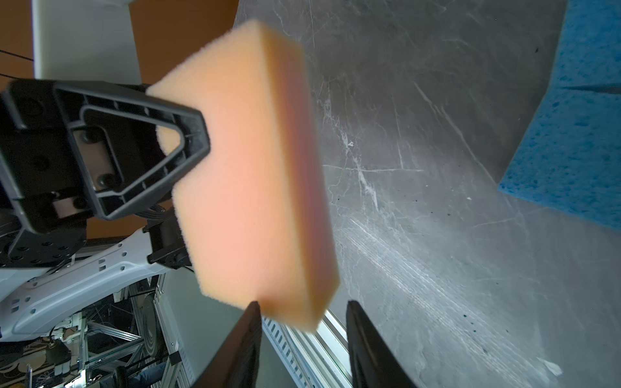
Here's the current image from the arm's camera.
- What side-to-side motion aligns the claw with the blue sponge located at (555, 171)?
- 7.2 inches to the right
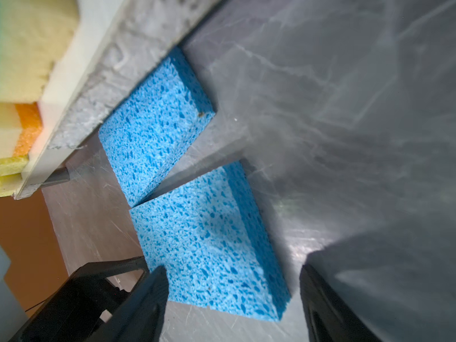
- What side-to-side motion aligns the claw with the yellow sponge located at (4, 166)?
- 6.1 inches to the left
